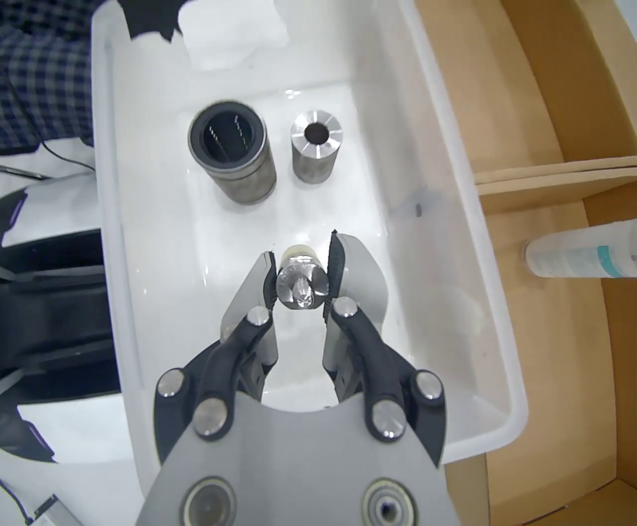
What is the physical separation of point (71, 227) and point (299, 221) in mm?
485

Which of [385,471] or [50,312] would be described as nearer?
[385,471]

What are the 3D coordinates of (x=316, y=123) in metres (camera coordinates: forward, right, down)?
(0.173, 0.005, -0.095)

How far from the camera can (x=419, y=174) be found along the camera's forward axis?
0.510 ft

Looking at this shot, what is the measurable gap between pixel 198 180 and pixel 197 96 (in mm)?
77

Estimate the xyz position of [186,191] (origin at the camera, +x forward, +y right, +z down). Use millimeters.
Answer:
(218, -112, -57)

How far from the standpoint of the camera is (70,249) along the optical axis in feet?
1.53

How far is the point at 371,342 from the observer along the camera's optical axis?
0.08 m

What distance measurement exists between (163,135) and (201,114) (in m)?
0.10

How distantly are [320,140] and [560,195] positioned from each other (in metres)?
0.21

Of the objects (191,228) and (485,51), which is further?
(485,51)

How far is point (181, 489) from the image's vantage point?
45 millimetres

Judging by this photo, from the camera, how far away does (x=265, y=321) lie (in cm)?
8.6

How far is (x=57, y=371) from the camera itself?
1.477 ft

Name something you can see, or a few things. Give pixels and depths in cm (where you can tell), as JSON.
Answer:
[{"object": "large dark-lined sleeve", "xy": [232, 152], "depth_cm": 18.8}, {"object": "clear tray", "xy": [447, 149]}, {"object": "smaller slotted cylinder", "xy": [314, 145], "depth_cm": 17.1}]

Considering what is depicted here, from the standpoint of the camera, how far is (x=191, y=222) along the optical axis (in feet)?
0.71

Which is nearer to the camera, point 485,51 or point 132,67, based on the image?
point 132,67

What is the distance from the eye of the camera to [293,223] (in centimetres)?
21.9
